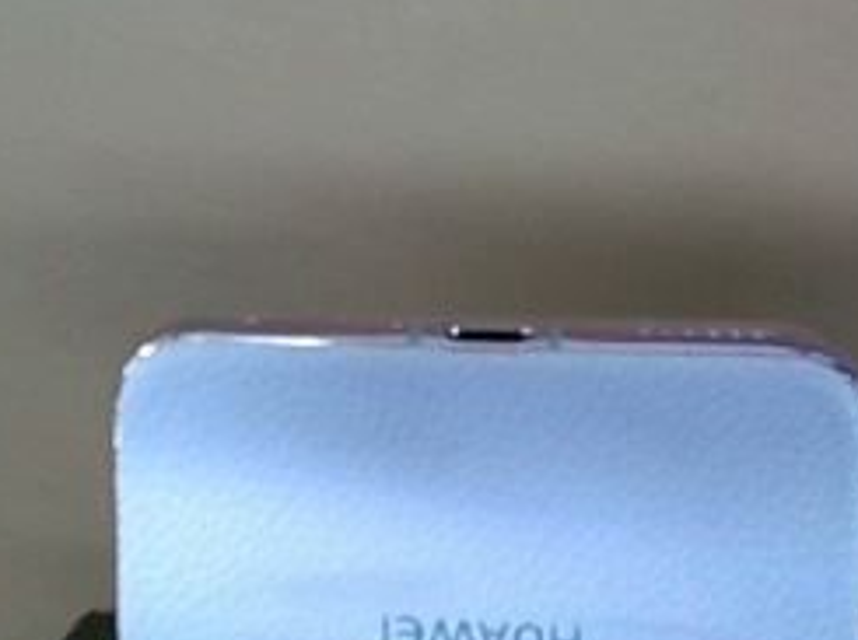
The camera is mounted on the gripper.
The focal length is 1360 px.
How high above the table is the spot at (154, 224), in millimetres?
0 millimeters
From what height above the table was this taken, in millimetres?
212 millimeters
